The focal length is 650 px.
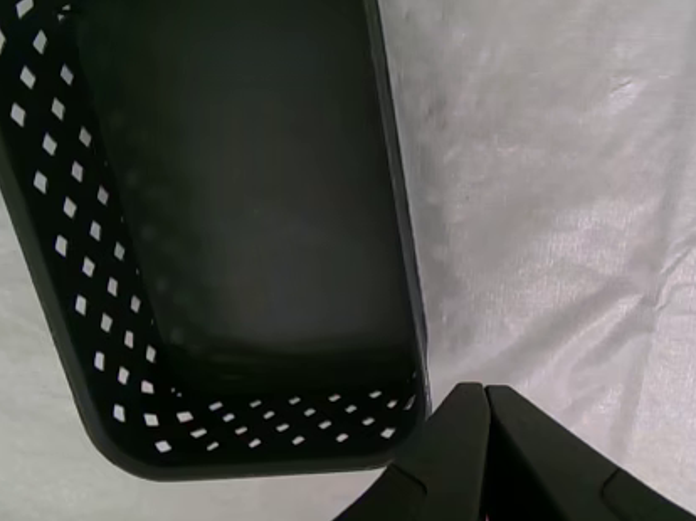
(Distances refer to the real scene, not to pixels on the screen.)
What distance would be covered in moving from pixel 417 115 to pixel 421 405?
4.42 inches

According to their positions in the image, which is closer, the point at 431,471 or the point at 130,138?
the point at 431,471

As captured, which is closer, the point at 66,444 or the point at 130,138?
the point at 130,138

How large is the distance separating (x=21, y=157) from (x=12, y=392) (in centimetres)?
15.0

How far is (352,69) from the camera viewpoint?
25.7 cm

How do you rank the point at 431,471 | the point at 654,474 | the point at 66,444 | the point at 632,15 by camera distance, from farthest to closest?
the point at 66,444
the point at 654,474
the point at 632,15
the point at 431,471

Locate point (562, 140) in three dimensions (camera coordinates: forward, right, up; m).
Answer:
(0.249, 0.084, 0.047)

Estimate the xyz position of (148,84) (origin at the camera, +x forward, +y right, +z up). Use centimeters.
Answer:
(27.7, -7.9, 7.0)

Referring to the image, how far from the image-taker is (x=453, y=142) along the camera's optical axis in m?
0.258

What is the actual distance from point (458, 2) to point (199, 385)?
0.202 meters

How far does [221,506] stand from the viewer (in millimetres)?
337

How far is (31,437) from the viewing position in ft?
1.139

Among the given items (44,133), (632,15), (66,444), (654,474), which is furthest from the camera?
(66,444)

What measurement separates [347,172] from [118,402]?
0.438 feet

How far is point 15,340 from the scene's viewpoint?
330mm

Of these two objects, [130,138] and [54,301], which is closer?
[54,301]

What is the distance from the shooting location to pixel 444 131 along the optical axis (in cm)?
25.8

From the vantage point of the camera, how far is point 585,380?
0.276 m

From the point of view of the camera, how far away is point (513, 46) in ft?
0.796

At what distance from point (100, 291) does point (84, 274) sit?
11 millimetres

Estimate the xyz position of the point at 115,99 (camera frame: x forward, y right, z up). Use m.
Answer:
(0.281, -0.094, 0.065)

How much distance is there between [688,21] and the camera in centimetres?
22.6

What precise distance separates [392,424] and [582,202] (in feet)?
0.385
